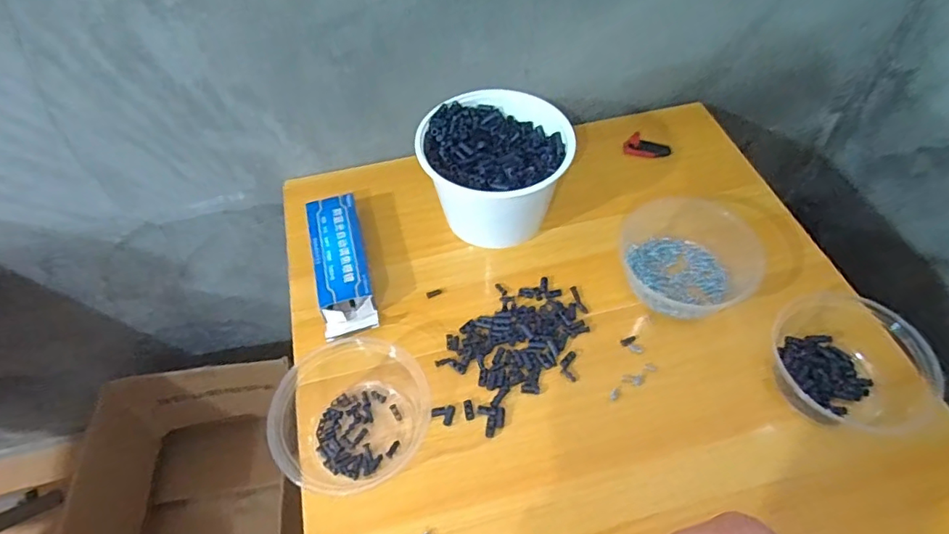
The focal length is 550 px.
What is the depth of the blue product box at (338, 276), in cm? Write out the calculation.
Edges: (326, 197), (352, 333)
Physical size across the line of sight ≈ 15.3 cm
Size in the image = sqrt((352 - 326)^2 + (333 - 197)^2) = 138 px
Depth = focal length * physical size / size in the image = 550 * 15.3 / 138 = 61.0 cm
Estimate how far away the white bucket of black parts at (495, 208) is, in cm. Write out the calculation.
Edges: (414, 148), (576, 148)
Physical size across the line of sight ≈ 18.5 cm
Size in the image = 576 - 414 = 162 px
Depth = focal length * physical size / size in the image = 550 * 18.5 / 162 = 62.8 cm
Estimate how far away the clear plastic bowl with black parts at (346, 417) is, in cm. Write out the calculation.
Edges: (266, 418), (430, 417)
Physical size across the line of sight ≈ 14.7 cm
Size in the image = sqrt((430 - 266)^2 + (418 - 417)^2) = 164 px
Depth = focal length * physical size / size in the image = 550 * 14.7 / 164 = 49.3 cm
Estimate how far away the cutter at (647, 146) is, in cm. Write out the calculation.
Edges: (623, 143), (672, 151)
Physical size across the line of sight ≈ 6.4 cm
Size in the image = sqrt((672 - 623)^2 + (151 - 143)^2) = 50 px
Depth = focal length * physical size / size in the image = 550 * 6.4 / 50 = 70.4 cm
